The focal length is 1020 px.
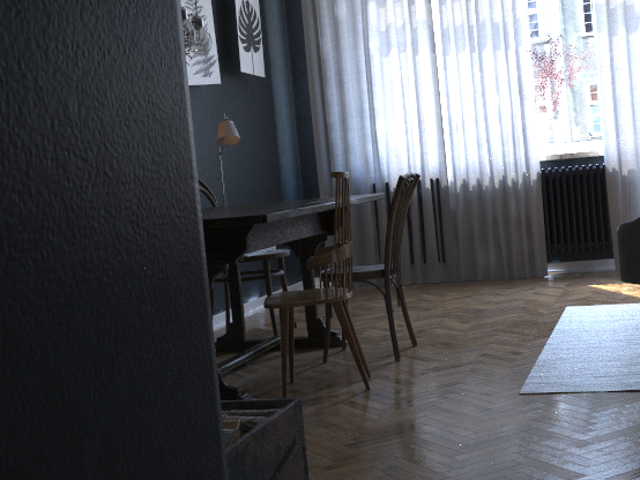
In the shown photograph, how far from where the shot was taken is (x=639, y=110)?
6.62 m

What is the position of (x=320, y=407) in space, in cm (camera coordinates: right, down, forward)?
(0, 61, 375)

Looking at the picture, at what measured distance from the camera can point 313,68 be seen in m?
7.35

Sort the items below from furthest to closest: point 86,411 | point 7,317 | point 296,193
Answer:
point 296,193
point 86,411
point 7,317

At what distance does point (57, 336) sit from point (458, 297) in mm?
5149

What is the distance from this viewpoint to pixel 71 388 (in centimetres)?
140

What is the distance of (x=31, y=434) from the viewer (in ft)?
4.30

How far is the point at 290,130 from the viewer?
752 cm

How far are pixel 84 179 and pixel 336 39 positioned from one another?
19.6 feet

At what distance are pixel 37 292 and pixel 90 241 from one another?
0.48ft

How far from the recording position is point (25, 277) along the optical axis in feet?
4.33

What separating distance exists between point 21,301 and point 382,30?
240 inches

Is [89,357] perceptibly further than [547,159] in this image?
No

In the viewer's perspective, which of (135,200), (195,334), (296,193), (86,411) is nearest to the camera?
(86,411)

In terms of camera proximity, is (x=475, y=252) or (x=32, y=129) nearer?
(x=32, y=129)

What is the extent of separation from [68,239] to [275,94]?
5.95 m

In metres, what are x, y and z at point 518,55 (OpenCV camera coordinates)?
(1.34, -1.25, 6.84)

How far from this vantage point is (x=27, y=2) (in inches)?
53.6

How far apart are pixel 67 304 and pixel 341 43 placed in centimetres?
610

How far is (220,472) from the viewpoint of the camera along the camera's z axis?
1813 millimetres

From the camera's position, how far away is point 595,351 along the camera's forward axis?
422cm

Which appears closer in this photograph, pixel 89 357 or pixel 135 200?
pixel 89 357

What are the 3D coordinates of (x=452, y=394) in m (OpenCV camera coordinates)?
(0.49, 0.57, 3.74)
